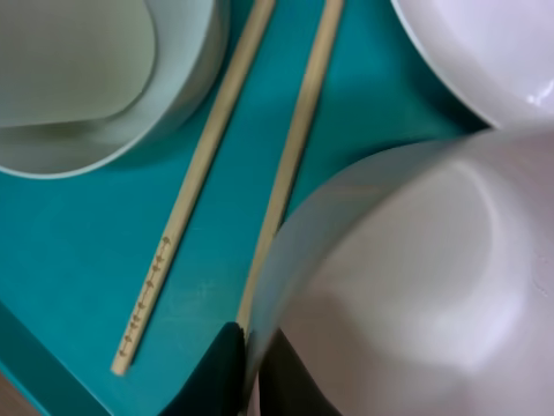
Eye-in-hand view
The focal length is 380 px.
- the surface at (372, 379) depth (from camera): 0.138 meters
- the surface at (339, 242) depth (from camera): 0.142 meters
- the surface at (321, 298) depth (from camera): 0.145 meters
- the surface at (337, 140) depth (from camera): 0.141 meters
- the surface at (226, 336) depth (from camera): 0.083 meters
